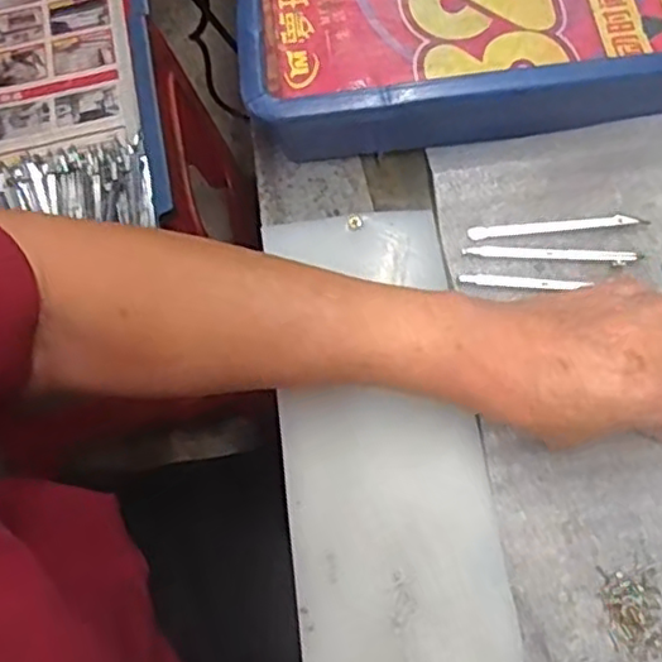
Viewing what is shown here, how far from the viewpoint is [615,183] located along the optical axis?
0.41 metres

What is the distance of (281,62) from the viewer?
43.6 centimetres

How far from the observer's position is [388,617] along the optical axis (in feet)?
1.16

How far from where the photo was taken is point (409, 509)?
36.1 centimetres

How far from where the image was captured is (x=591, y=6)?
0.44 meters

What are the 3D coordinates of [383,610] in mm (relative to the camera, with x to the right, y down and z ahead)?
(24, 116, 353)

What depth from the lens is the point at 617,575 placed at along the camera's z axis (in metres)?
0.36

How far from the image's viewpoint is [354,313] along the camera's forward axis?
32.9 cm

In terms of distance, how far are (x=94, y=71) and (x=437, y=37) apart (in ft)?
1.10

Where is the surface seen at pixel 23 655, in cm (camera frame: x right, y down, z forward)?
(-9.9, 10.1, 27.1)

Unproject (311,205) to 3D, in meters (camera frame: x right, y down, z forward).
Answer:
(-0.010, -0.073, 0.418)

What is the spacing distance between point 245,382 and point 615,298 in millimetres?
168

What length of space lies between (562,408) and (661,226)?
0.482 ft

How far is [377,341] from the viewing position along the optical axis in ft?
1.07

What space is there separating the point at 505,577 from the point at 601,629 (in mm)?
46

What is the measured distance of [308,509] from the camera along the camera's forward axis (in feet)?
1.18
